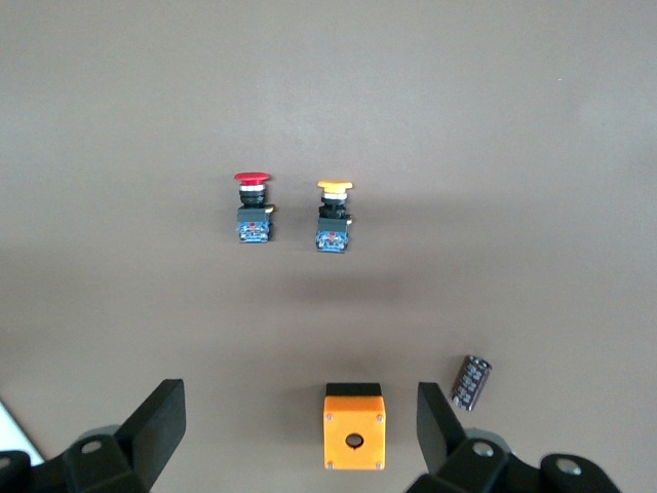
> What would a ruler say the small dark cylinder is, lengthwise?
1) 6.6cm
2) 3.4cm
1
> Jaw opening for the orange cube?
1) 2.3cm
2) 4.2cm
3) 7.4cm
3
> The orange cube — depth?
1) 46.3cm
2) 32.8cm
1
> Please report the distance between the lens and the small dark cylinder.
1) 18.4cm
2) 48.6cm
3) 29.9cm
2
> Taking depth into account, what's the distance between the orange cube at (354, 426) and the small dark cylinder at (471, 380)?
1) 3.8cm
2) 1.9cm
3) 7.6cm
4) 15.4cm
4
